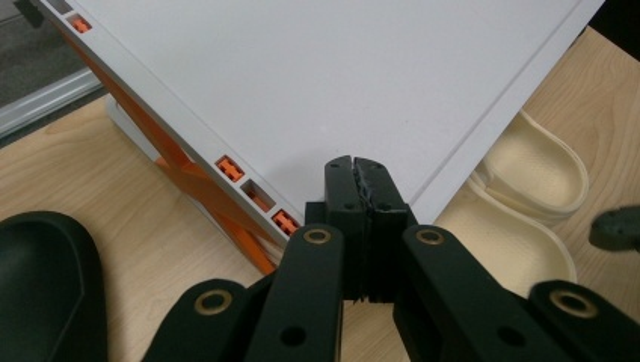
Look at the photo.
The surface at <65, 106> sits 782mm from the camera.
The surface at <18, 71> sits 1156mm from the camera.
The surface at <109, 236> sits 257mm from the camera.
